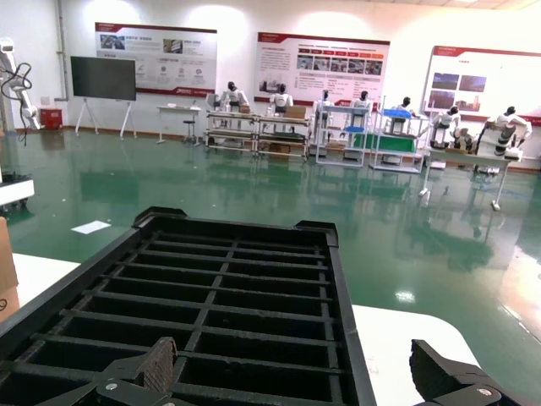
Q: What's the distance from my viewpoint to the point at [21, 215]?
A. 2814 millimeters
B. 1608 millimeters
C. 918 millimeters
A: A.
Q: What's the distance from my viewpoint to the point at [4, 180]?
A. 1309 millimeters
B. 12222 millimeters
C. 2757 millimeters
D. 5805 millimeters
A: C.
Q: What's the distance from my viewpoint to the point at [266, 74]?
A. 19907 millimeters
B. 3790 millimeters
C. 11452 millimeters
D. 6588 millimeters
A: D.
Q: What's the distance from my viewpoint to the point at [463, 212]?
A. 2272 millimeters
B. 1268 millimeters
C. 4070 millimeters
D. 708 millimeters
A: C.
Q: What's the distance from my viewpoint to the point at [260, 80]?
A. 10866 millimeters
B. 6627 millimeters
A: B.
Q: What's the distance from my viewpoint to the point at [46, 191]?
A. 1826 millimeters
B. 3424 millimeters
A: B.
